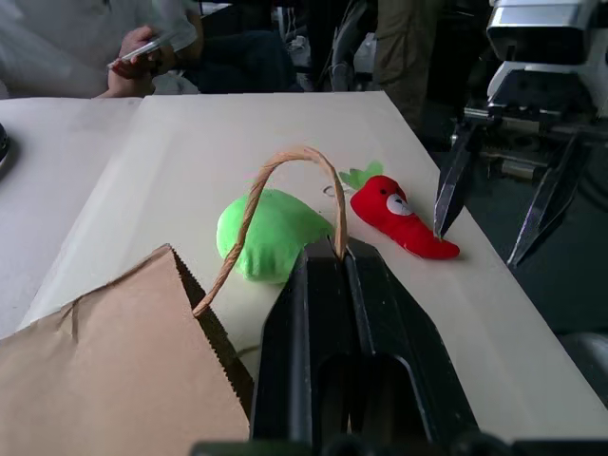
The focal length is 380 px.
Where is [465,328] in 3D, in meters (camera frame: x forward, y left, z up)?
(0.258, -0.110, -0.068)

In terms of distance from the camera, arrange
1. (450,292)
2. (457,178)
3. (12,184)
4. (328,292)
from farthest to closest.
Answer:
1. (12,184)
2. (450,292)
3. (457,178)
4. (328,292)

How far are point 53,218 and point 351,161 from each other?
314 mm

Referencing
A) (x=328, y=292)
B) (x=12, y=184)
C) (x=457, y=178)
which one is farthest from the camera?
(x=12, y=184)

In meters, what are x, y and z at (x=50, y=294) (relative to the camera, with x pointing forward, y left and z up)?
(0.287, 0.197, -0.050)

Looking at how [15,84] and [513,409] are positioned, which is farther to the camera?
[15,84]

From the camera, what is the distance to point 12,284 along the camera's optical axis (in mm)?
295

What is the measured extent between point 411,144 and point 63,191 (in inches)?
15.82

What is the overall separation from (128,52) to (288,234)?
676 mm

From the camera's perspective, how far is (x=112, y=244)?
0.332 metres

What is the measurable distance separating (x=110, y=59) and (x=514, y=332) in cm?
83.6

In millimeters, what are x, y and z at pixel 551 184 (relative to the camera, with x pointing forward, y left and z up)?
(194, -128, 23)

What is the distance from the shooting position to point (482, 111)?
0.721 ft

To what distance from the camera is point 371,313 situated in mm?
65

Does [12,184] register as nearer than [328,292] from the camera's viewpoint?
No

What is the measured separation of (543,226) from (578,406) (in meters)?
0.123

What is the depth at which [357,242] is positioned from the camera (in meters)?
0.085

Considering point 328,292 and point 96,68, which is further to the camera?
point 96,68

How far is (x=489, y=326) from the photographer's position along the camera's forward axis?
25.9 cm

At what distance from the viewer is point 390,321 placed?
64mm

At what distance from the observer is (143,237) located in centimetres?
33.9

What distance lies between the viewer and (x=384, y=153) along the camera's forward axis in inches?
17.87

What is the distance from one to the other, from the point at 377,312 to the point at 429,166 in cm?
39.9
